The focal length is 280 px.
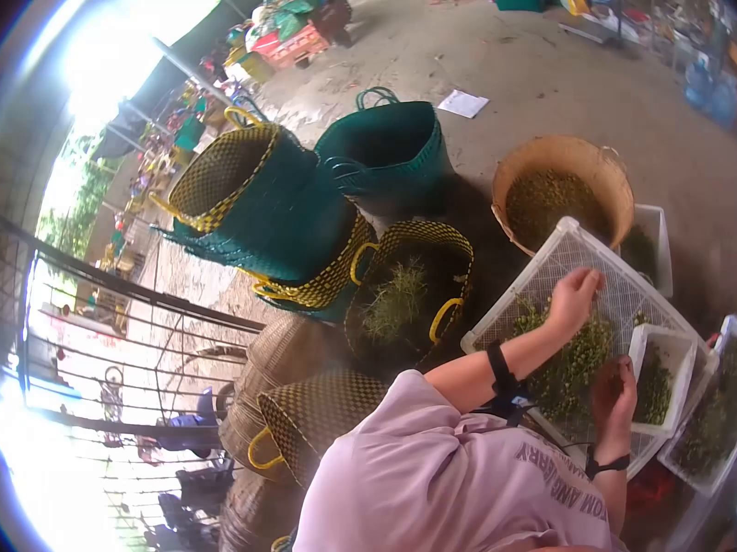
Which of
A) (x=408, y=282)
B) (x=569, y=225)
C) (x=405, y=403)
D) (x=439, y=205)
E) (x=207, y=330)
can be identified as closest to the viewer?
(x=405, y=403)

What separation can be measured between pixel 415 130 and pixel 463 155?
68.5 cm

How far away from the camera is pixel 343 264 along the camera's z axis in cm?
114.5

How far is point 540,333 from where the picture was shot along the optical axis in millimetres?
332

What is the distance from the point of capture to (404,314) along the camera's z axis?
44.68 inches

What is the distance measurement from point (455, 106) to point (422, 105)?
974 millimetres

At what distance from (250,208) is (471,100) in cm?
201.6

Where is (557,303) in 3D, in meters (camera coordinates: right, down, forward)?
(0.268, 0.038, 0.338)

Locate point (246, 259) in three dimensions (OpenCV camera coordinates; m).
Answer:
(-0.437, -0.060, 0.950)

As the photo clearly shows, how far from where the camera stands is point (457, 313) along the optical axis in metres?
1.07

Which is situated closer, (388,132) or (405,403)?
(405,403)

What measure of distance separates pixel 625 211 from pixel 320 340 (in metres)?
1.56

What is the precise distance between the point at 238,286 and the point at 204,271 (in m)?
1.26

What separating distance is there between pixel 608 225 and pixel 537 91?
1459 millimetres

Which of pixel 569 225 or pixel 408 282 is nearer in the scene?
pixel 569 225

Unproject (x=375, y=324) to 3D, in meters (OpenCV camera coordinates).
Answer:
(0.031, 0.213, 1.232)

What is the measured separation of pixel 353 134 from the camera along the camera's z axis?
1461mm

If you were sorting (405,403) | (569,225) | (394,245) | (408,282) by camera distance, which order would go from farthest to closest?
(394,245) > (408,282) > (569,225) > (405,403)

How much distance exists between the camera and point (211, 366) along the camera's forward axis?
2.80 m

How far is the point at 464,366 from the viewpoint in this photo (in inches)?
14.27

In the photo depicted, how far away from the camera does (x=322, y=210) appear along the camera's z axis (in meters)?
1.09

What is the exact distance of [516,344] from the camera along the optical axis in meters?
0.34

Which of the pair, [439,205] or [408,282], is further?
[439,205]
